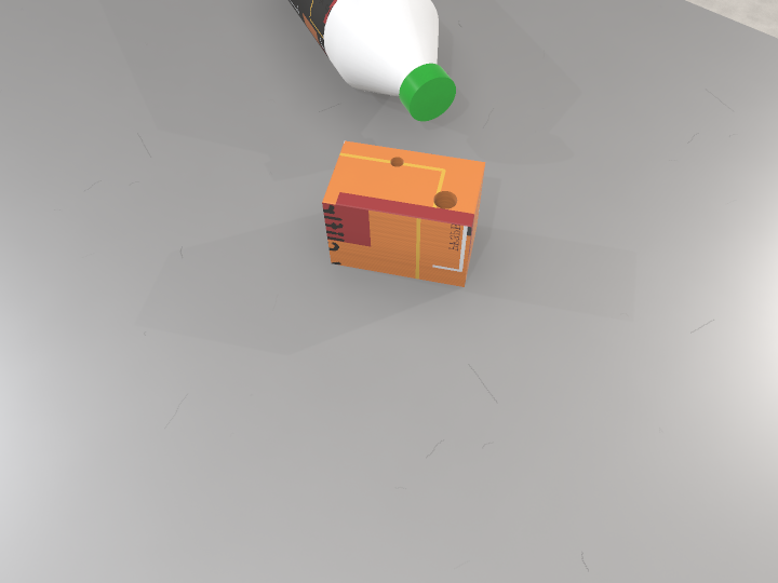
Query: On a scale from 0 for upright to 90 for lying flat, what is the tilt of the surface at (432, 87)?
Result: Approximately 0 deg.
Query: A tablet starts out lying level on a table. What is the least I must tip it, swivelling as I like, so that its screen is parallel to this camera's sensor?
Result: Approximately 33 deg.
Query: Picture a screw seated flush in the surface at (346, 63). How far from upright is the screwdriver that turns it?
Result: Approximately 88 deg.
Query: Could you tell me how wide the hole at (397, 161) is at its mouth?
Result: Approximately 7 millimeters.
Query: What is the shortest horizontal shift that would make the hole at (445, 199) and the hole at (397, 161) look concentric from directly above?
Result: Approximately 34 millimeters.
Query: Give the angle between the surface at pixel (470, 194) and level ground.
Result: Approximately 0 deg.
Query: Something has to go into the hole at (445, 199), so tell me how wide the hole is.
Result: Approximately 11 millimeters.
